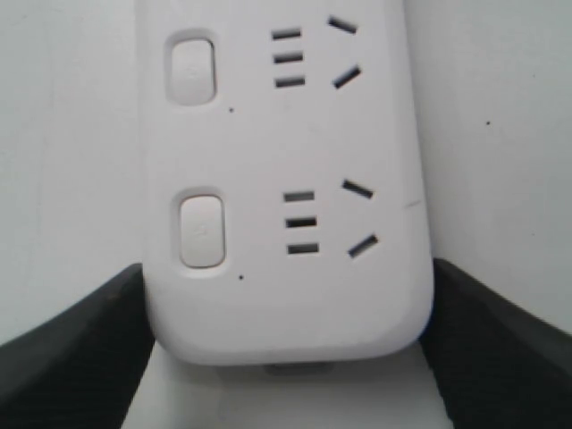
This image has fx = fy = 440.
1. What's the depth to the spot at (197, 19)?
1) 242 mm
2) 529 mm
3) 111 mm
3)
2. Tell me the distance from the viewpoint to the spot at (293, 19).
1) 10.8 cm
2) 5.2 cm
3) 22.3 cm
1)
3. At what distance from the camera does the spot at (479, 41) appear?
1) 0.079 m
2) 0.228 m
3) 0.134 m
3)
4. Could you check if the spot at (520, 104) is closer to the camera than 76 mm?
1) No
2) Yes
1)
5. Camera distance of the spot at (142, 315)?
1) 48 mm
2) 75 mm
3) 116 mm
3)
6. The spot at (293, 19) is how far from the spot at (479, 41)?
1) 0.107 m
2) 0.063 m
2)
